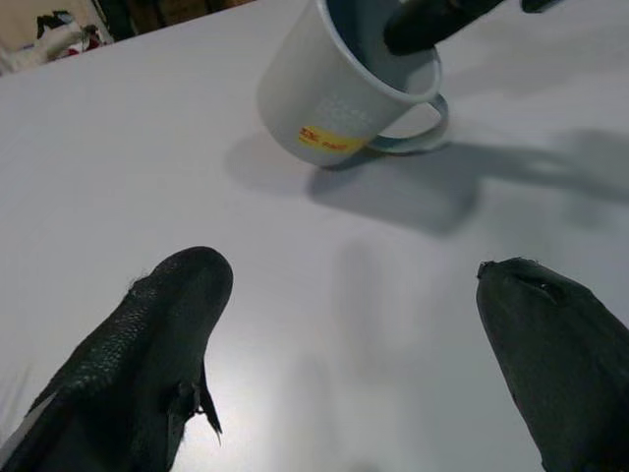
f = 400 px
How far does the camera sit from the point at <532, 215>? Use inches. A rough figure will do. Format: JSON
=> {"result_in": 9}
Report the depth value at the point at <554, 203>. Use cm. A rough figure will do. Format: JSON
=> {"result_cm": 24}
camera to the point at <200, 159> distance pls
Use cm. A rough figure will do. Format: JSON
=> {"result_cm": 31}
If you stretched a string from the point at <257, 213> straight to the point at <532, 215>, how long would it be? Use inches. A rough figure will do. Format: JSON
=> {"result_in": 7}
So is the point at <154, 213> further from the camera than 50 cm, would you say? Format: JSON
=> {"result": false}
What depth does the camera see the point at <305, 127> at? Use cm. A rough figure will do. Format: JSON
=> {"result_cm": 22}
